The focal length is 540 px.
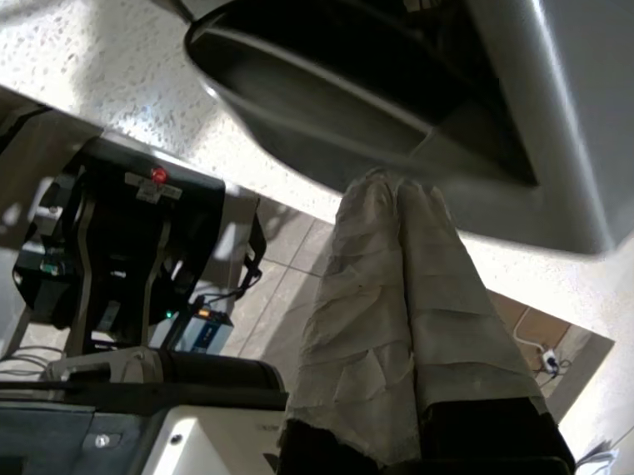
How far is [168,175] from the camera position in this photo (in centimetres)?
100.8

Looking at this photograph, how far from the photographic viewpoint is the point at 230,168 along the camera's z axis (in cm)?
37.8

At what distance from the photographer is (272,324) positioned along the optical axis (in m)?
1.547

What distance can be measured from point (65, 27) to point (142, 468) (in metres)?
0.379

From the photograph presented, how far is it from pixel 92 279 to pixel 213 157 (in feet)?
2.303

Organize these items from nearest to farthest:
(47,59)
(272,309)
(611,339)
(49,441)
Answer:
(47,59)
(49,441)
(611,339)
(272,309)

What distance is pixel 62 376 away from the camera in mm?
815

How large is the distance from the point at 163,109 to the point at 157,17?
5.5 centimetres

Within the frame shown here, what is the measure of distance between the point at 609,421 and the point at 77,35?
37.69 inches

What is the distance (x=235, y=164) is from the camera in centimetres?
37.9

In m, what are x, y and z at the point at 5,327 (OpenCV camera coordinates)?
(-0.547, 0.158, 0.980)

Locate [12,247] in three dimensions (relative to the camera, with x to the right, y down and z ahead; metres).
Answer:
(-0.505, 0.016, 0.922)

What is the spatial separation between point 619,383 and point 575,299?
27.1 centimetres

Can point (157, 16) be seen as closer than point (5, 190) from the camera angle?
Yes

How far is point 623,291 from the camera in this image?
0.738 metres

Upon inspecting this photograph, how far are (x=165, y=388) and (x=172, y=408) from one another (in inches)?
1.15

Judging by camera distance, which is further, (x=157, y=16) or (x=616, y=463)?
(x=616, y=463)

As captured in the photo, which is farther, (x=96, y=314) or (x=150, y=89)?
(x=96, y=314)

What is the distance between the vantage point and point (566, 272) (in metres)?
0.652

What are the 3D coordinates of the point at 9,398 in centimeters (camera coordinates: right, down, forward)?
(-23.0, 12.1, 41.9)

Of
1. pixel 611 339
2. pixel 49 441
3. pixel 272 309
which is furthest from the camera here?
pixel 272 309

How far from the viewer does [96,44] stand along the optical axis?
0.312 meters

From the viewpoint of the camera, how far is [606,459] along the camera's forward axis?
0.952 metres
